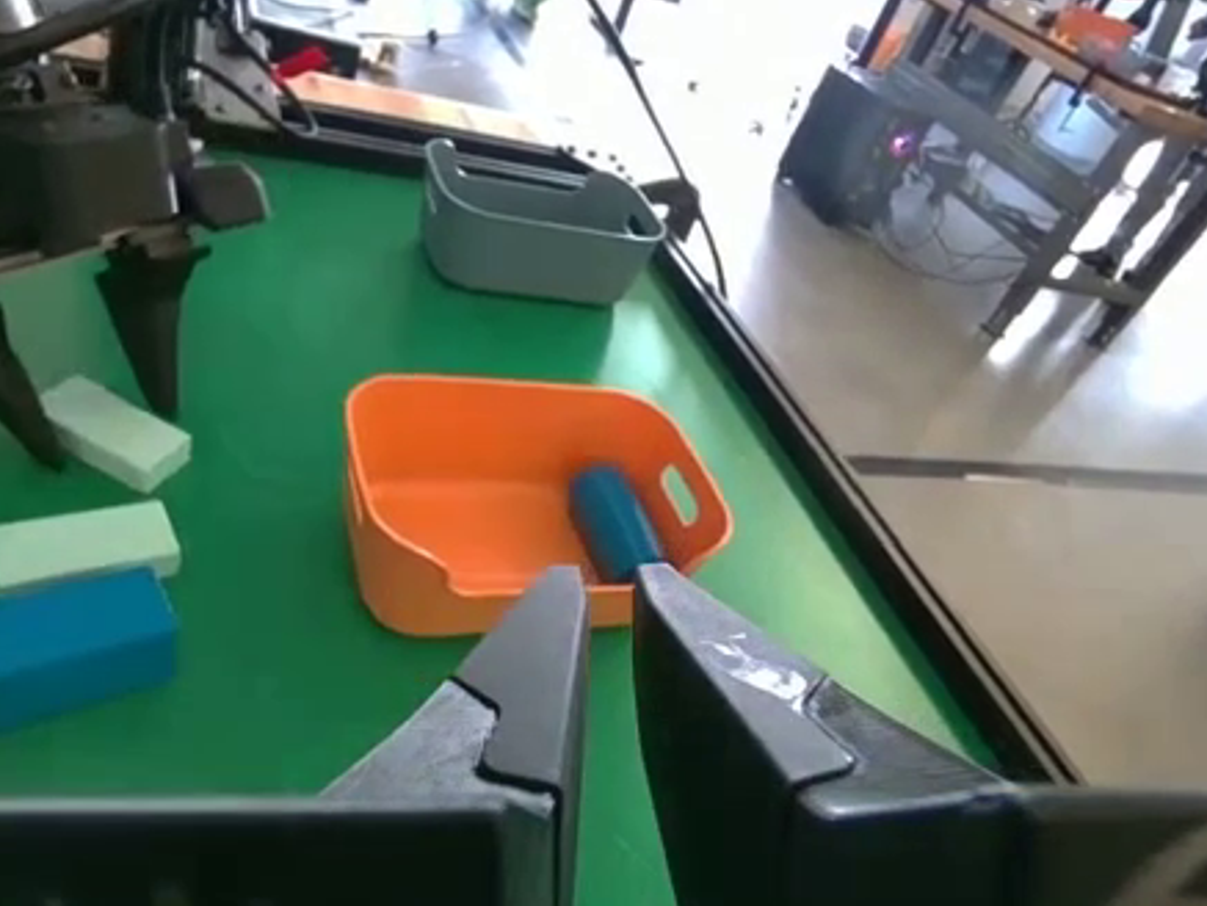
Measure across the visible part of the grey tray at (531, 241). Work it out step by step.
True size ≈ 14.2 cm
Edge pixels: (424, 207), (649, 254)
Size in the image = √((649 - 424)² + (254 - 207)²) = 230 px
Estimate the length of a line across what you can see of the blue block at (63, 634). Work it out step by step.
True size ≈ 4.0 cm
Edge pixels: (49, 587), (85, 706)
Size in the image = √((85 - 49)² + (706 - 587)²) = 124 px
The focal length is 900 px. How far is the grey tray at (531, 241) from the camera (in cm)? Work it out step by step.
Depth = focal length × true size / size in the image = 900 × 14.2 / 230 = 55.6 cm
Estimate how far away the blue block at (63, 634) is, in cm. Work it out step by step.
Depth = focal length × true size / size in the image = 900 × 4.0 / 124 = 29.0 cm
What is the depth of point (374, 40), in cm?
333.6
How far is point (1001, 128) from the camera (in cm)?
319.0
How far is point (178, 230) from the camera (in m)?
0.372
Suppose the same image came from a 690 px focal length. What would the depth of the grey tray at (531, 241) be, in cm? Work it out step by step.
Depth = focal length × true size / size in the image = 690 × 14.2 / 230 = 42.6 cm
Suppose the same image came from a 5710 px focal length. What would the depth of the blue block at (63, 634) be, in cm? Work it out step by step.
Depth = focal length × true size / size in the image = 5710 × 4.0 / 124 = 184.2 cm
